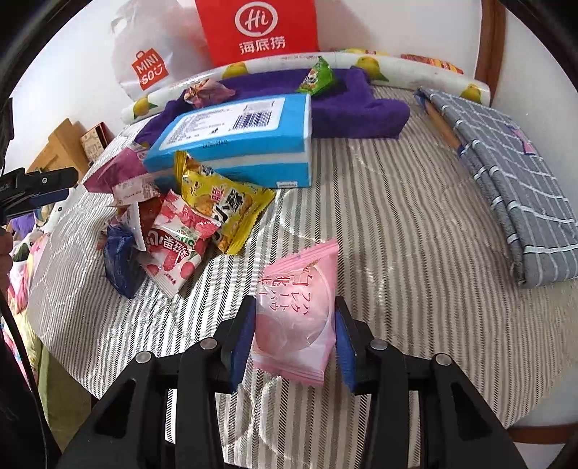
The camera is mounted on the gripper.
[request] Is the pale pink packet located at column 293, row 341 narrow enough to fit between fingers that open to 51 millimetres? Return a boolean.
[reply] true
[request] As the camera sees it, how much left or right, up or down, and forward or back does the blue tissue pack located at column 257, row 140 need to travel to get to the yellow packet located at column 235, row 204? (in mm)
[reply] left: 17 millimetres; down: 47 millimetres; forward: 10 millimetres
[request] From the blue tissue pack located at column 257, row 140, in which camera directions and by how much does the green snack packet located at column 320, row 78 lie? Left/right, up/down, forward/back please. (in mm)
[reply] right: 67 millimetres; up: 179 millimetres; forward: 120 millimetres
